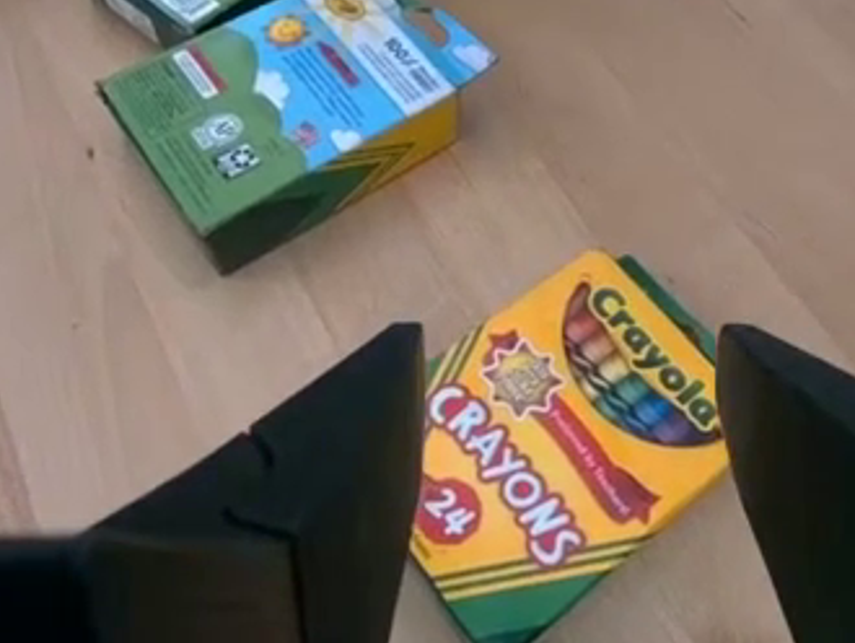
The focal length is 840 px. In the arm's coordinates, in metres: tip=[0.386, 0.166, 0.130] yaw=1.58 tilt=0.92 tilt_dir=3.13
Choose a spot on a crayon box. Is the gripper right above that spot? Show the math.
Crayon box: pixel (560, 444)
Going straight down, the gripper lands at: (532, 548)
Gap right in the image ~ 0.008 m
Gap up in the image ~ 0.026 m
Image right, in the arm's axes = (cos(yaw), sin(yaw)) = (cos(1.58), sin(1.58)) = (-0.009, 1.000)
Image up, in the arm's axes = (-sin(yaw), cos(yaw)) = (-1.000, -0.009)
Move = gap right * image right + gap up * image up = 0.008 * (-0.009, 1.000) + 0.026 * (-1.000, -0.009) = (-0.026, 0.008) m
Target = tip + move = (0.386, 0.166) + (-0.026, 0.008) = (0.360, 0.174) m
Distance to move = sqrt((-0.026)**2 + 0.008**2) = 0.027 m
Lined up (within 0.02 m)? 0.027 >= 0.02, so no
